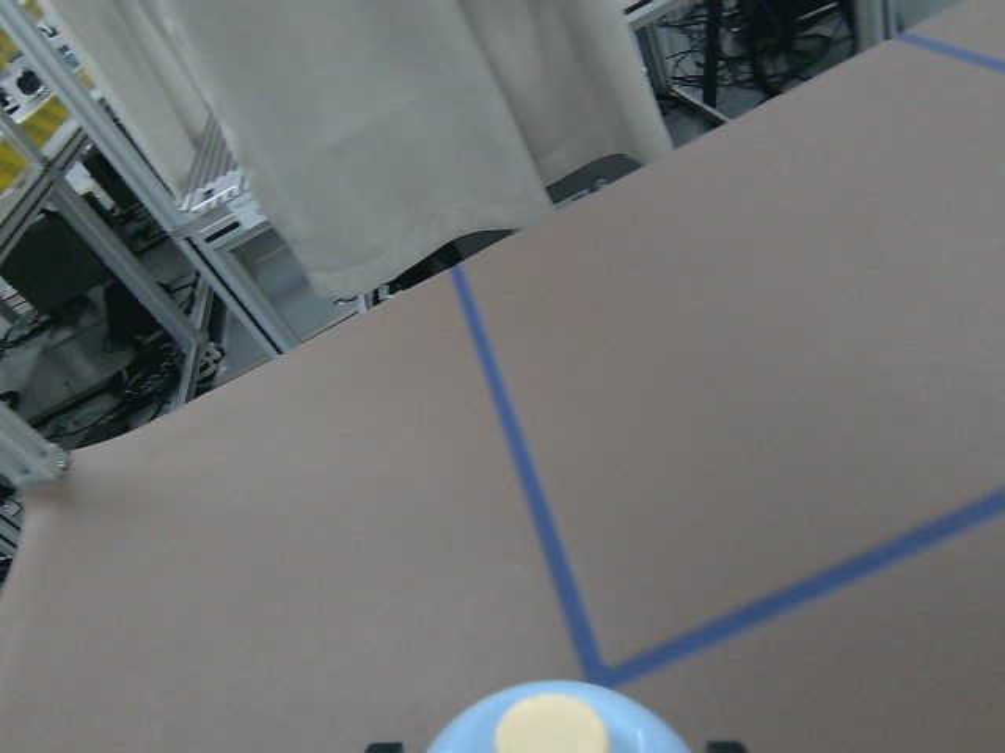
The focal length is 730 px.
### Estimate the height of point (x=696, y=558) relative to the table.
0.0 cm

